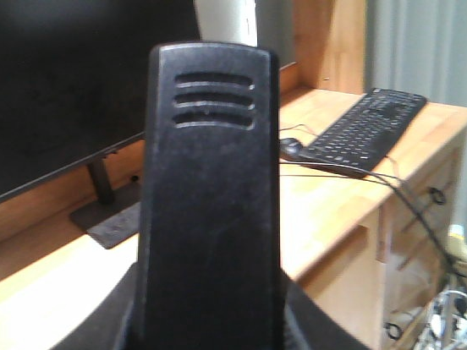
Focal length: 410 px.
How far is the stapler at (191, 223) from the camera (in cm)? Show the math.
Actual span ≈ 3.0 cm
Opposite edges: (140, 223), (278, 225)
Span in the image = √((278 − 140)² + (225 − 223)²) = 138 px
Depth = focal length × actual span / span in the image = 410 × 3.0 / 138 = 8.9 cm
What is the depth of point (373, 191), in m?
0.774
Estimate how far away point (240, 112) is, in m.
0.090
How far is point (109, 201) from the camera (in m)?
0.890
